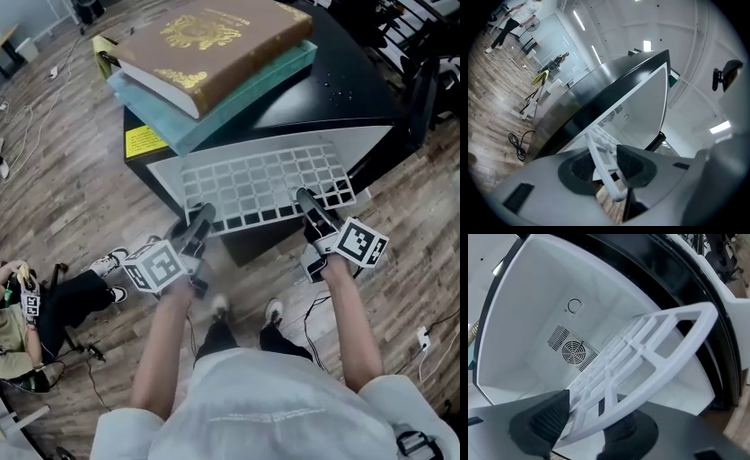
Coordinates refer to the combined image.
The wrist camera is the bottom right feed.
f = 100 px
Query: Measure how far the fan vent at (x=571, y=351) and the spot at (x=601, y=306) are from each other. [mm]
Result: 169mm.
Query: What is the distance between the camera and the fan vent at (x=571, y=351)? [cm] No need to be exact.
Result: 32cm.
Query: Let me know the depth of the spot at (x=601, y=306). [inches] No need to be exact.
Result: 11in.
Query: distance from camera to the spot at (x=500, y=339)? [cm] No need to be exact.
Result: 14cm.
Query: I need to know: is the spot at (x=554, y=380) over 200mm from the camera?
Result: Yes.
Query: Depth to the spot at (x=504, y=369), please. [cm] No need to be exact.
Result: 20cm.
